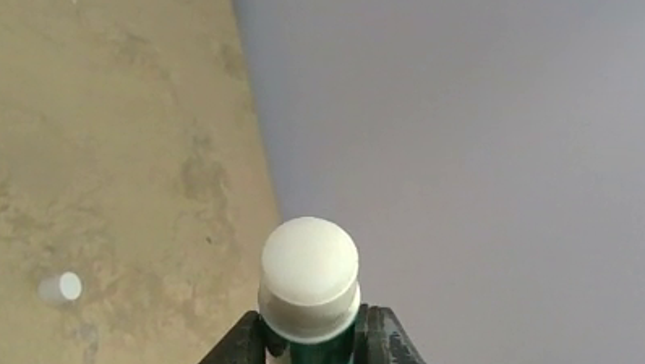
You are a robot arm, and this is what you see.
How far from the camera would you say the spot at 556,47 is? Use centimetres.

~75.9 centimetres.

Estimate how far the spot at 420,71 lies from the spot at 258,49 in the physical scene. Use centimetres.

~22.1 centimetres.

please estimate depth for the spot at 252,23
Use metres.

~0.918 metres.

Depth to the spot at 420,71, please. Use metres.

~0.821 metres.

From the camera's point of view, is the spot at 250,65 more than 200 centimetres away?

No.

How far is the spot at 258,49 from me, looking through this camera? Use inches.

~35.9 inches.

